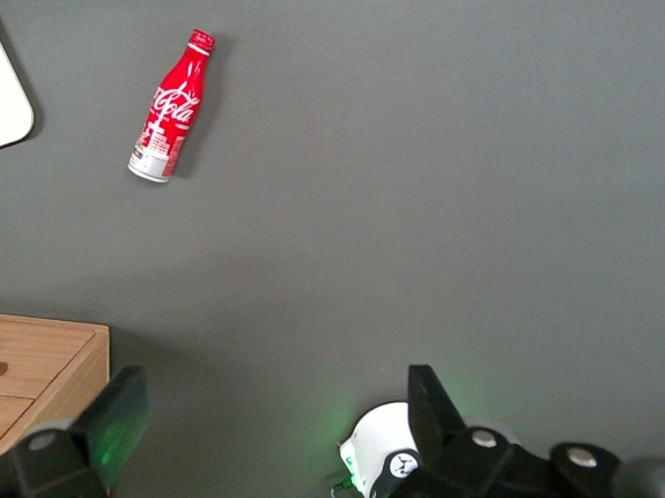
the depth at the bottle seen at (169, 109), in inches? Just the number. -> 20.6
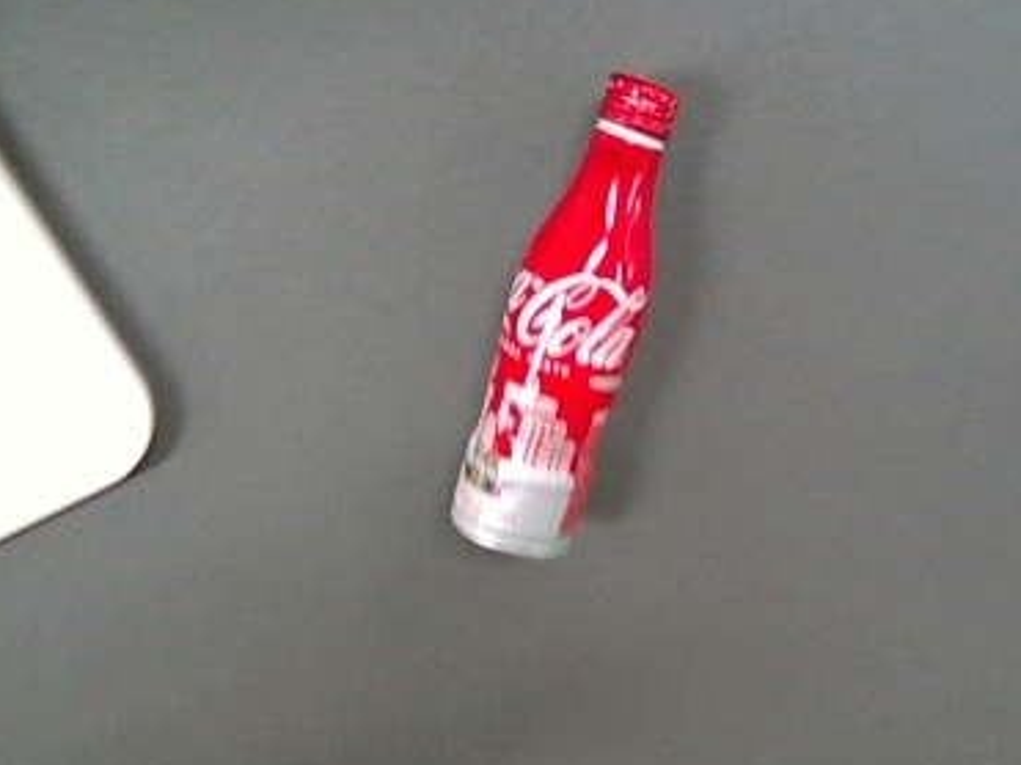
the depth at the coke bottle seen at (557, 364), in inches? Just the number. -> 15.6
